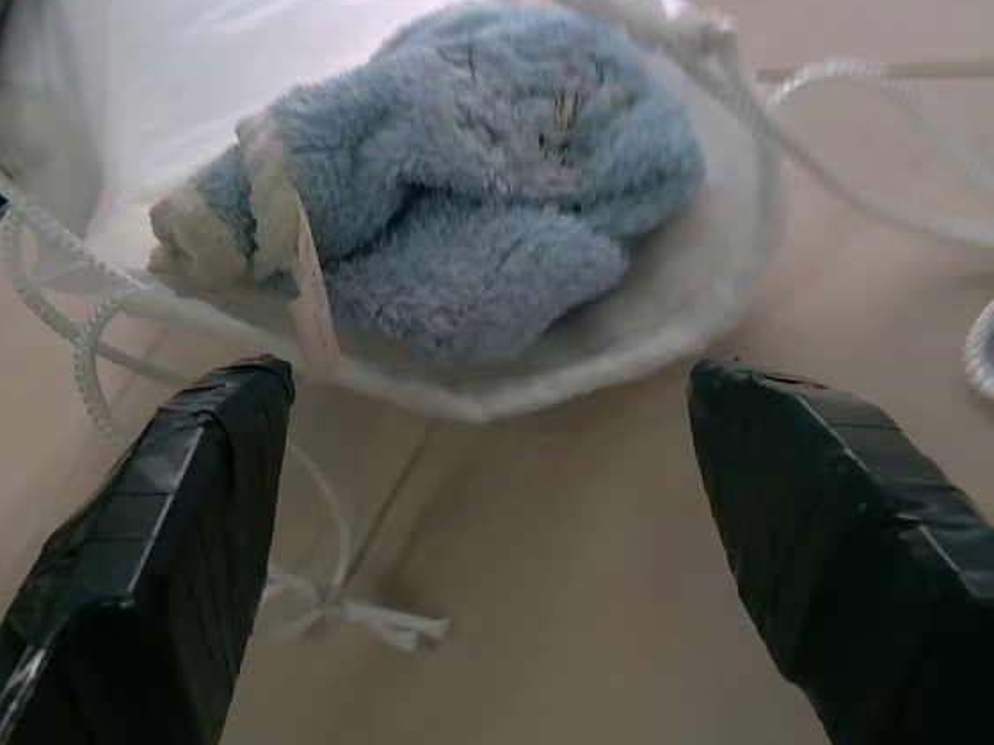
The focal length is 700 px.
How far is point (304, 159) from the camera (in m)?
0.13
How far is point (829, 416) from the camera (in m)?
0.07
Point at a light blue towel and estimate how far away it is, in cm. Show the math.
Location: (470, 185)
Endpoints: (344, 72), (527, 348)
Size in the image = sqrt((527 - 344)^2 + (348 - 72)^2) = 331 px
Real size: about 6.6 cm
Depth = focal length * real size / size in the image = 700 * 6.6 / 331 = 14.0 cm
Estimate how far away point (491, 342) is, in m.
0.14
